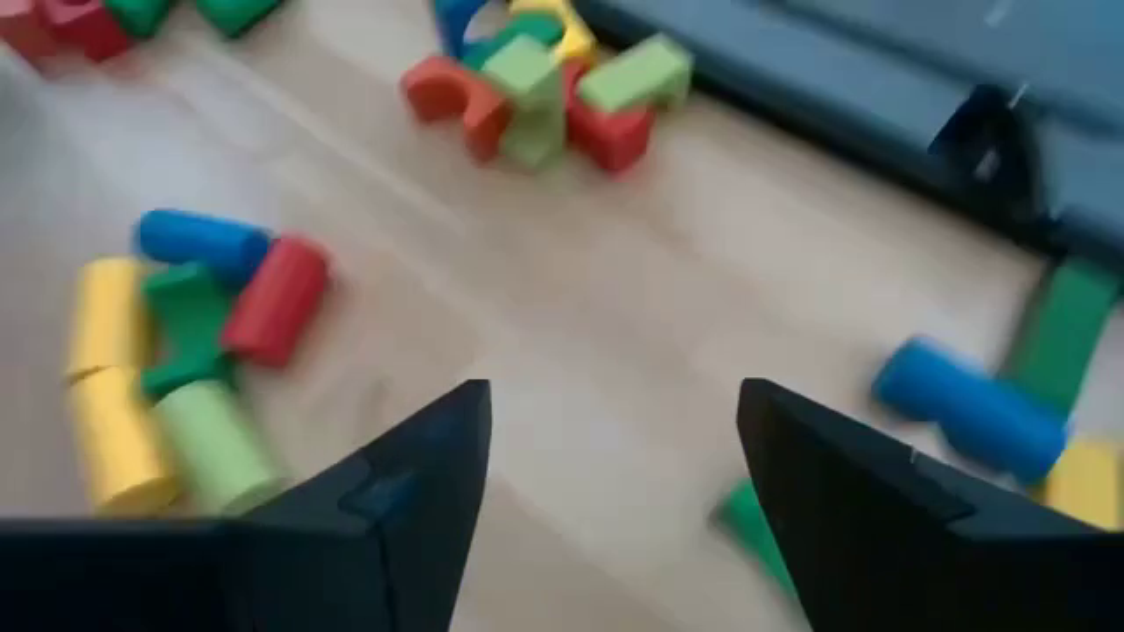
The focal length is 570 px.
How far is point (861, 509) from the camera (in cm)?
7.0
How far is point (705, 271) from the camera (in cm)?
28.7
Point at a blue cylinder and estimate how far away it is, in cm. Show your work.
Pixel: (1001, 429)
Edges: (950, 445), (991, 378)
Span in pixels = √((991 − 950)² + (445 − 378)²) = 79 px
Physical span ≈ 3.2 cm
Depth = focal length × physical span ÷ span in pixels = 570 × 3.2 ÷ 79 = 23.1 cm
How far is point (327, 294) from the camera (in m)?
0.299
